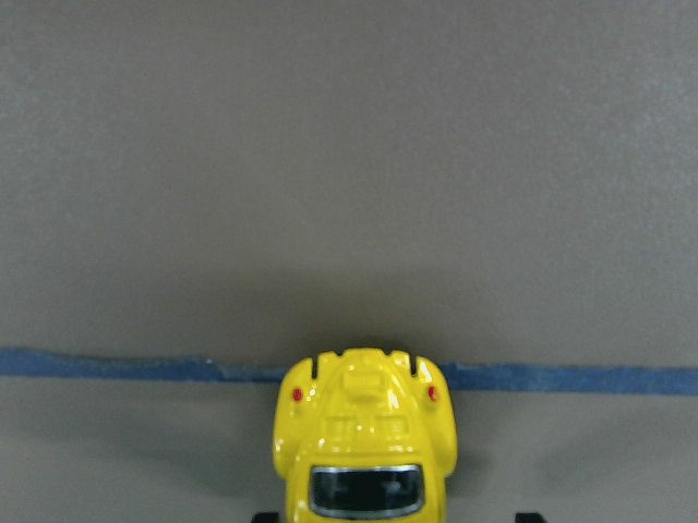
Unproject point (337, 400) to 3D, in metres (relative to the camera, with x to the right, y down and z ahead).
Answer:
(-0.003, 0.033, 0.118)

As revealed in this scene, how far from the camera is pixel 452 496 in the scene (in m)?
0.159

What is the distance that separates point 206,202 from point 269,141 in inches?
0.82

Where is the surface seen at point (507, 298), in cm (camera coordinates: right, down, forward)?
(3.9, 1.0, 12.6)

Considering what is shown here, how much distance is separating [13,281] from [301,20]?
0.095 meters

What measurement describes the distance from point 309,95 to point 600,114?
0.200 feet

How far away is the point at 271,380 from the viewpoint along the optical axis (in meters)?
0.139

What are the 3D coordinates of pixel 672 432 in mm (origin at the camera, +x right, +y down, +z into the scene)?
(94, 50, 146)

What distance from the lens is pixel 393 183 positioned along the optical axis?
0.370 feet

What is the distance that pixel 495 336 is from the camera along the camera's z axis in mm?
131

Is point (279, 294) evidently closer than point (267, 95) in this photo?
No

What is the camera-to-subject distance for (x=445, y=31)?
99 millimetres

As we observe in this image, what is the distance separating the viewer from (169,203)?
11.5 centimetres

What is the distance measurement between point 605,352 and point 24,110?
0.150 meters

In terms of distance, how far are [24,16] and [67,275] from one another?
0.058 metres

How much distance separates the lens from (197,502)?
0.529 feet

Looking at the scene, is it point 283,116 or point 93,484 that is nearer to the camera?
point 283,116

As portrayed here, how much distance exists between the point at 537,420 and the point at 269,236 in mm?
92

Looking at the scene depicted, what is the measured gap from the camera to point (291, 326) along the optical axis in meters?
0.131

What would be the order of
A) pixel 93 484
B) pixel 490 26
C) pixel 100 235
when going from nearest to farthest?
pixel 490 26, pixel 100 235, pixel 93 484

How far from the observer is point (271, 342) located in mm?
133

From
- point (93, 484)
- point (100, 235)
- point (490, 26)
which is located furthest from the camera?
point (93, 484)

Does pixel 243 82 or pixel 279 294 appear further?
pixel 279 294
